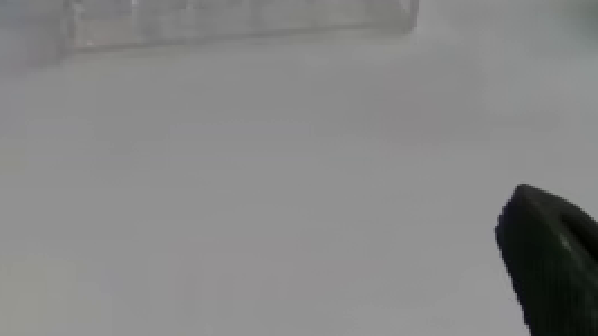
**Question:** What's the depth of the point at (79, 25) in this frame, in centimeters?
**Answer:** Roughly 47 centimeters

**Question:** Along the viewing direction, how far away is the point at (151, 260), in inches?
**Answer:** Roughly 13 inches

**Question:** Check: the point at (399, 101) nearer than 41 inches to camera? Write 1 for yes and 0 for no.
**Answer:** 1

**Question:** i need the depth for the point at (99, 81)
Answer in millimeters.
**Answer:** Roughly 446 millimeters

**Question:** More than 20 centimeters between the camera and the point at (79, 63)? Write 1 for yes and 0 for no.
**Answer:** 1

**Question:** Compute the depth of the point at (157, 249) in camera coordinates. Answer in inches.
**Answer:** Roughly 13 inches

